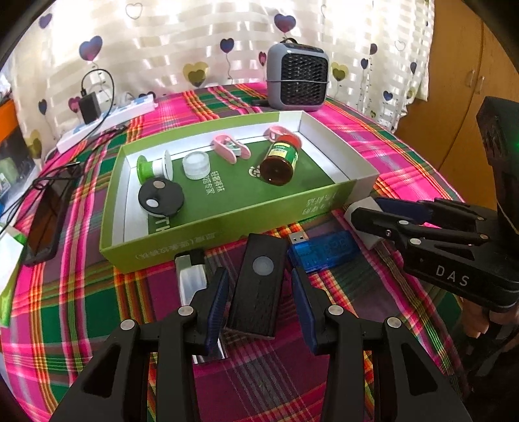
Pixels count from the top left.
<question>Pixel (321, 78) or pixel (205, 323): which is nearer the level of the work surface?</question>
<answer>It's pixel (205, 323).</answer>
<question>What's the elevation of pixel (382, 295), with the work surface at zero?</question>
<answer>Its height is 0.000 metres.</answer>
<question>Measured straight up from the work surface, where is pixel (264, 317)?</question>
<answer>It's 0.020 metres up.</answer>
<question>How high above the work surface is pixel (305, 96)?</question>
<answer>It's 0.036 metres up.</answer>
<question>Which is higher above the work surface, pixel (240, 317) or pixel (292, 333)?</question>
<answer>It's pixel (240, 317).</answer>
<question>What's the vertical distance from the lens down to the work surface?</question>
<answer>The camera is at 0.130 metres.</answer>
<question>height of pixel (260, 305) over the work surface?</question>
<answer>Its height is 0.021 metres.</answer>
